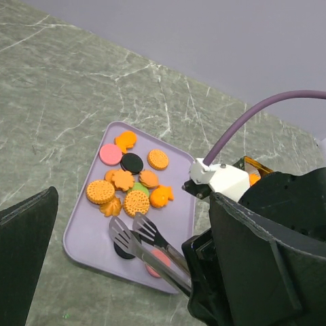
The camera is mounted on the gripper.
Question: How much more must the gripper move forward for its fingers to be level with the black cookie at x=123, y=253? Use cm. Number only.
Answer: 7.7

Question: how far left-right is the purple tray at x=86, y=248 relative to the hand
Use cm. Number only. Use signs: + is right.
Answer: -8.2

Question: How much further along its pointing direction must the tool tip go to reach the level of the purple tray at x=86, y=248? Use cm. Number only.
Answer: 7.8

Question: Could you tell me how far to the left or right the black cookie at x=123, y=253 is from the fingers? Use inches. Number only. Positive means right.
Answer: -1.0

